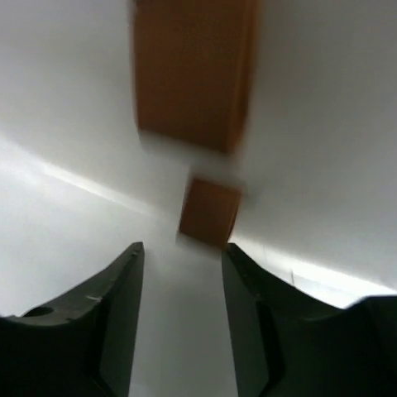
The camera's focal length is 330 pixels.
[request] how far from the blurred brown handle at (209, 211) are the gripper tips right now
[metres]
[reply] 0.024 metres.
